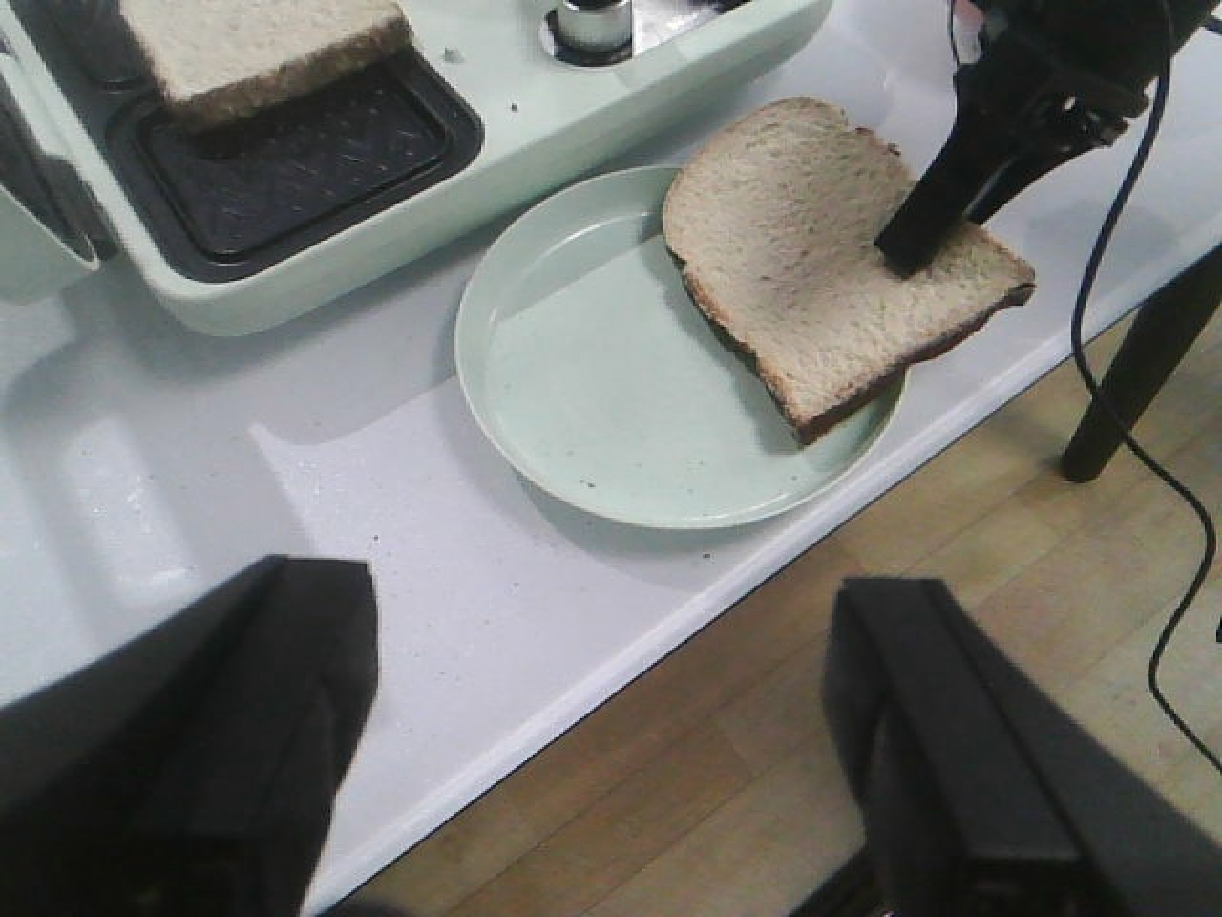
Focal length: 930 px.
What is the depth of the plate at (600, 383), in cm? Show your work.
Actual size: about 17.2 cm
Opposite edges: (504, 233), (793, 505)
Size in pixels = sqrt((793 - 504)^2 + (505 - 233)^2) = 397 px
Depth = focal length * actual size / size in pixels = 930 * 17.2 / 397 = 40.3 cm
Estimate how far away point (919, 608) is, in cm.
10.1
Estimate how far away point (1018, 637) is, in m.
1.134
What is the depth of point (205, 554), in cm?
35.9
